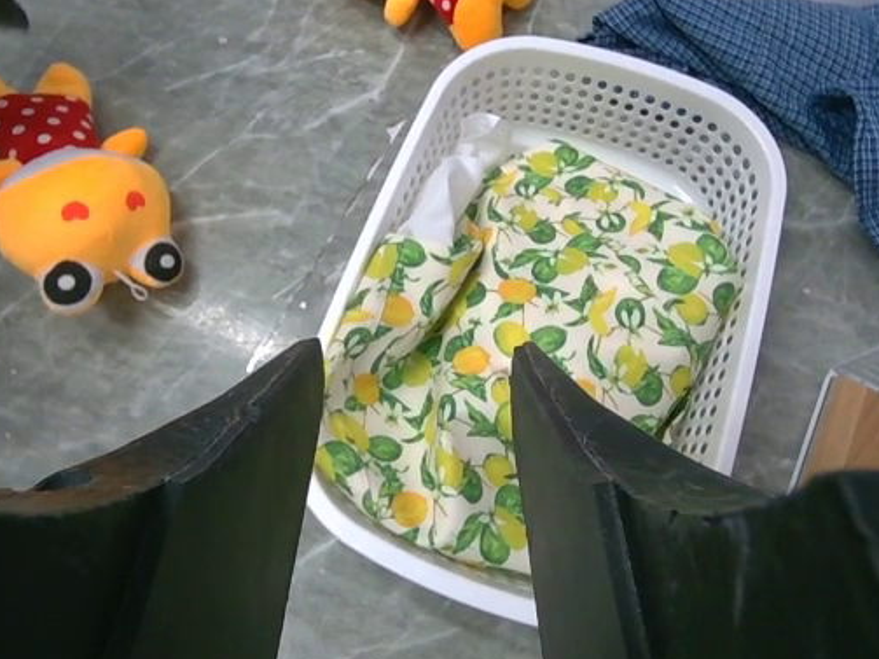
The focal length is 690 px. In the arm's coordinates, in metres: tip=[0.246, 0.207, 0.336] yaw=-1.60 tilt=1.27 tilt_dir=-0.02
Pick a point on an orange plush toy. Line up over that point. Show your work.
Orange plush toy: pixel (81, 210)
Where the gripper would land: (444, 480)
Offset right in the image ≈ -0.233 m
Offset up in the image ≈ 0.166 m
Image right, in the arm's axes = (cos(yaw), sin(yaw)) = (cos(-1.60), sin(-1.60)) = (-0.029, -1.000)
Image up, in the arm's axes = (-sin(yaw), cos(yaw)) = (1.000, -0.029)
Move = offset right × image right + offset up × image up = -0.233 × (-0.029, -1.000) + 0.166 × (1.000, -0.029) = (0.173, 0.228) m
Target = tip + move = (0.246, 0.207) + (0.173, 0.228) = (0.419, 0.435) m
Length of the move = √(0.173² + 0.228²) = 0.286 m
Lined up to begin with (within 0.02 m)? 0.286 ≥ 0.02, so no
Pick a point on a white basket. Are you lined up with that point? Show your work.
White basket: pixel (663, 126)
Where the gripper would land: (444, 480)
Offset right in the image ≈ 0.157 m
Offset up in the image ≈ 0.248 m
Image right, in the arm's axes = (cos(yaw), sin(yaw)) = (cos(-1.60), sin(-1.60)) = (-0.029, -1.000)
Image up, in the arm's axes = (-sin(yaw), cos(yaw)) = (1.000, -0.029)
Move = offset right × image right + offset up × image up = 0.157 × (-0.029, -1.000) + 0.248 × (1.000, -0.029) = (0.243, -0.164) m
Target = tip + move = (0.246, 0.207) + (0.243, -0.164) = (0.489, 0.043) m
Length of the move = √(0.243² + (-0.164)²) = 0.293 m
Lined up (within 0.02 m)? 0.293 ≥ 0.02, so no
